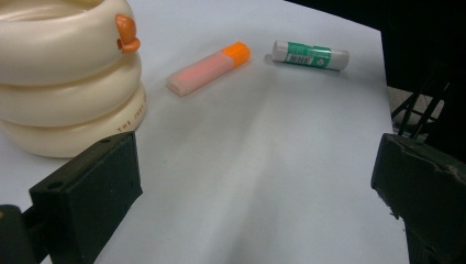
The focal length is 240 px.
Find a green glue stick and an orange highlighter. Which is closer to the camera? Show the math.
Green glue stick: at (310, 56), depth ~ 30.4 cm
Orange highlighter: at (210, 66), depth ~ 26.1 cm
Compare the depths: 26.1 < 30.4
Closer: orange highlighter
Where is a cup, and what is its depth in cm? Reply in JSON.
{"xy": [67, 83], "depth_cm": 13.4}
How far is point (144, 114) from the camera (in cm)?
21.7
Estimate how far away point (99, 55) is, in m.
0.132
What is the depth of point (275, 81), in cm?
28.4
